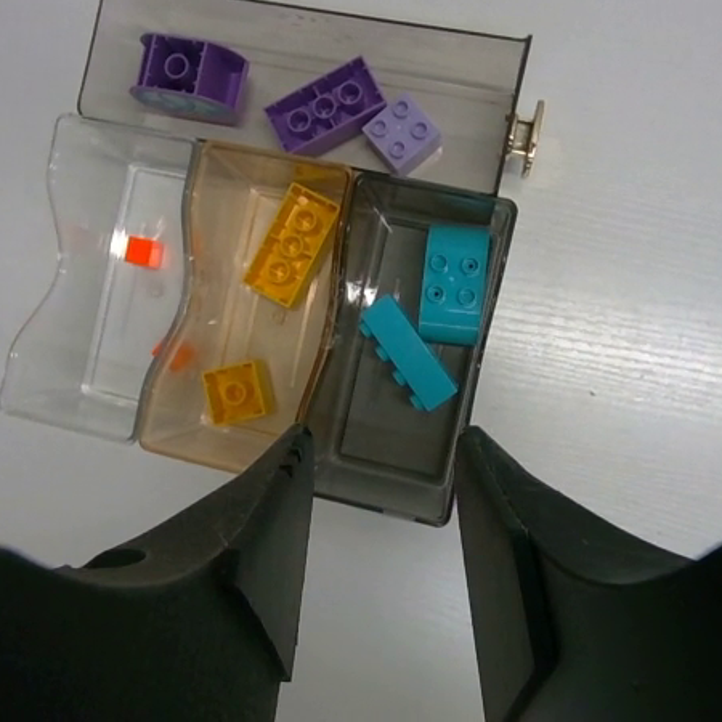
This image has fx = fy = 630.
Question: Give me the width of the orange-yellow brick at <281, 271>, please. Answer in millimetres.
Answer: 33 mm

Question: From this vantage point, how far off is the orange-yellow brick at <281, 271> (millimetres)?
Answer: 360 mm

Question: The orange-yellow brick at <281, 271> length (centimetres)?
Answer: 7 cm

